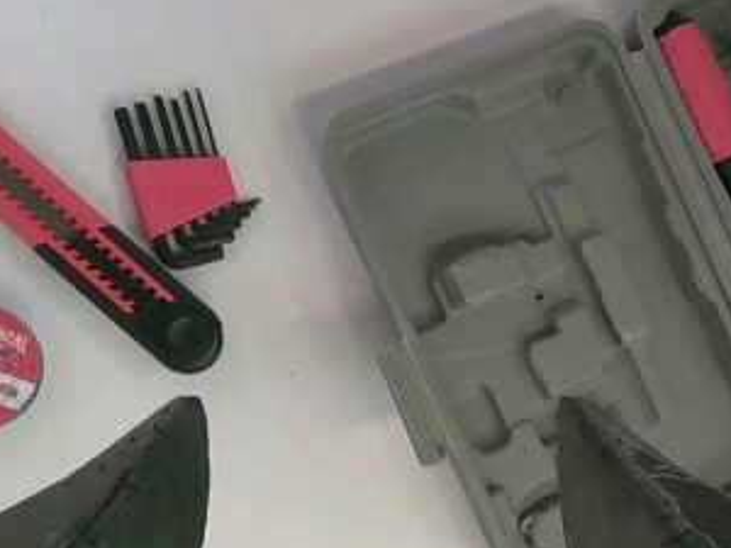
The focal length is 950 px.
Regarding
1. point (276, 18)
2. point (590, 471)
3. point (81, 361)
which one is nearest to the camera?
point (590, 471)

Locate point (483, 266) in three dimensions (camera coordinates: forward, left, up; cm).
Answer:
(33.7, -4.2, 0.2)

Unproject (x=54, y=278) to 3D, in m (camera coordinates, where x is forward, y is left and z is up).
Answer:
(0.331, 0.107, -0.002)

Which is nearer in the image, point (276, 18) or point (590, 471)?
point (590, 471)

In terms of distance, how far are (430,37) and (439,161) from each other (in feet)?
0.165

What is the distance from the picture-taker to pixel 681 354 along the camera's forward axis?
35.8 centimetres

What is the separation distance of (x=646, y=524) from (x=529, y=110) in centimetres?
28.2

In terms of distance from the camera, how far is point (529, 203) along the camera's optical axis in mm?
355

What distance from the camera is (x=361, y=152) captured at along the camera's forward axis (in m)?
0.349

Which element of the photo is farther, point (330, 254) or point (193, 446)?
point (330, 254)

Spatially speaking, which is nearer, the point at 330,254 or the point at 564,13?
the point at 330,254

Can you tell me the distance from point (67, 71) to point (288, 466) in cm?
16.1

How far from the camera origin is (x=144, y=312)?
320 mm

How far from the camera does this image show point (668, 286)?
0.358 meters

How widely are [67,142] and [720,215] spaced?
0.239 m

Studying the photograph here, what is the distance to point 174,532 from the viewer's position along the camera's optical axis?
0.126 m

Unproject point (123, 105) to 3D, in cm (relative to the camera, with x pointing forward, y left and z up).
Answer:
(34.2, 8.6, 6.0)

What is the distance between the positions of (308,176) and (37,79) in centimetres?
10.1

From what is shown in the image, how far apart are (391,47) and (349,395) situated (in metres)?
0.132

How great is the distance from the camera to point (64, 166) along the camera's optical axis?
33.7 centimetres

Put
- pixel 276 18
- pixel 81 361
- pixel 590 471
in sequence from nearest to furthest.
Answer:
pixel 590 471
pixel 81 361
pixel 276 18

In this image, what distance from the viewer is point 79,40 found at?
34.3 cm

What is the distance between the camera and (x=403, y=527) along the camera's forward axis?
0.340 meters
